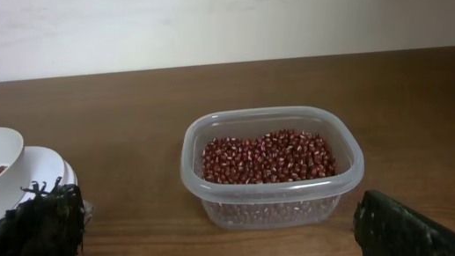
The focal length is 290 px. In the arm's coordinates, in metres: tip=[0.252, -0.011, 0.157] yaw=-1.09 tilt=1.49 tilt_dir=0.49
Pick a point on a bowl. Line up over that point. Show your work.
Bowl: pixel (272, 206)
Spot straight below the gripper: below the image
Gap right in the image: about 0.031 m
Gap up in the image: about 0.101 m
Image right, in the arm's axes = (cos(yaw), sin(yaw)) = (cos(-1.09), sin(-1.09)) = (0.462, -0.887)
Image up, in the arm's axes = (-sin(yaw), cos(yaw)) = (0.887, 0.462)
Move = gap right * image right + gap up * image up = 0.031 * (0.462, -0.887) + 0.101 * (0.887, 0.462) = (0.104, 0.019) m
Goal = tip + move = (0.252, -0.011) + (0.104, 0.019) = (0.356, 0.008) m
Length of the move = sqrt(0.104^2 + 0.019^2) = 0.106 m
Lined up before moving (within 0.02 m)? 0.106 >= 0.02, so no
